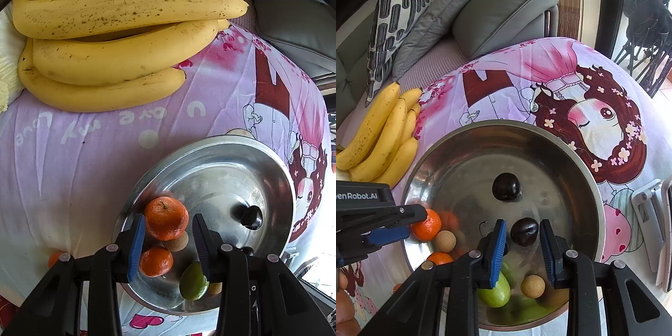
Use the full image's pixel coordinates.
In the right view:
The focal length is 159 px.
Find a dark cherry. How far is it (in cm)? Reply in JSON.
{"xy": [524, 231], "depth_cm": 14.3}
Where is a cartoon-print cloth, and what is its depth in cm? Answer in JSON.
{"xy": [569, 77], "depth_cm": 20.6}
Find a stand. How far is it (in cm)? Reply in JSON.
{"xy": [649, 224], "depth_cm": 14.0}
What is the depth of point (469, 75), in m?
0.247
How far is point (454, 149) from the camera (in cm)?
18.2
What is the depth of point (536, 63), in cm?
22.8
